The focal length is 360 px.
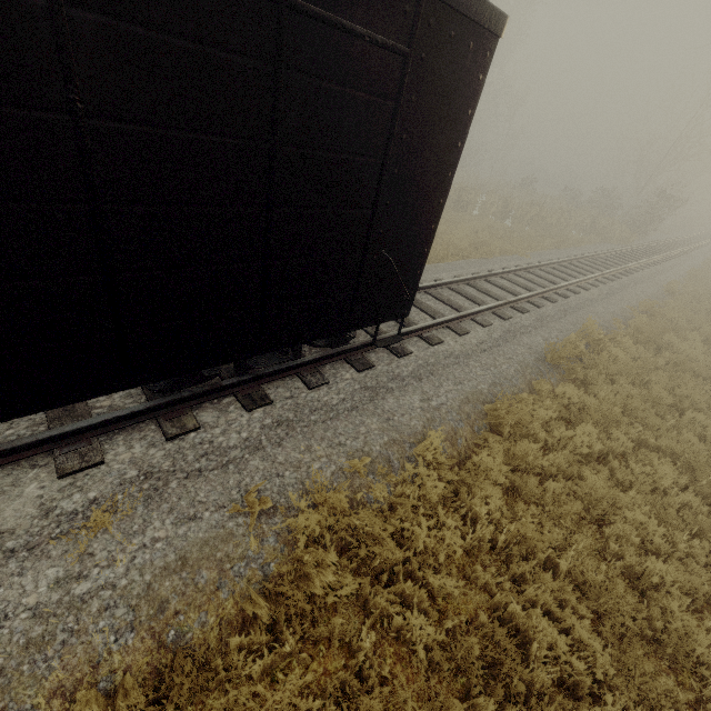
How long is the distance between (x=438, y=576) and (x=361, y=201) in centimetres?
422

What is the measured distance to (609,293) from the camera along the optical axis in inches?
546

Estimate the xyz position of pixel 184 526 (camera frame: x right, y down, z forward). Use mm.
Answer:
(-1771, 1771, 3691)

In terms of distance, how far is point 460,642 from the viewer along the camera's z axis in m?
3.64

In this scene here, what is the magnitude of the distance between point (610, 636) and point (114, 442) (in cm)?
589

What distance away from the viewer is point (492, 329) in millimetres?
8812

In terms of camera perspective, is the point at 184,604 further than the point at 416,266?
No

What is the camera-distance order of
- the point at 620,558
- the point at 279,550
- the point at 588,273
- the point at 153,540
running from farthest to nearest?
the point at 588,273 → the point at 620,558 → the point at 279,550 → the point at 153,540

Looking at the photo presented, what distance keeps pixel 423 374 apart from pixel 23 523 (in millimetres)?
5723

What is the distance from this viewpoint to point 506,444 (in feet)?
18.8

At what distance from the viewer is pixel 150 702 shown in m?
2.90

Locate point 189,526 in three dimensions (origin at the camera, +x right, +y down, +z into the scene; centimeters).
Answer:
(-173, 178, 370)

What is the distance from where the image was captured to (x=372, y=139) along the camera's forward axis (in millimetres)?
3559

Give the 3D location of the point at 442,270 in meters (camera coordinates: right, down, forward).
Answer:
(3.01, -2.93, 12.25)

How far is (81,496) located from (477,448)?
5.50 m

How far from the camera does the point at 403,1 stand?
3.02m

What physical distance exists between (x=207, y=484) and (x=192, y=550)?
728mm

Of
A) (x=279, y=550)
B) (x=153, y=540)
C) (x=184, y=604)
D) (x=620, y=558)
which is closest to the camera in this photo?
(x=184, y=604)

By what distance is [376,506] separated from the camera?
4.36 m

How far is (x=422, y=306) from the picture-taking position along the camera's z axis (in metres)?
8.96

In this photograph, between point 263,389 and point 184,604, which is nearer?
point 184,604

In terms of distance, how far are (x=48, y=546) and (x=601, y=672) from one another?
556cm

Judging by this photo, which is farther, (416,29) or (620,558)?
(620,558)
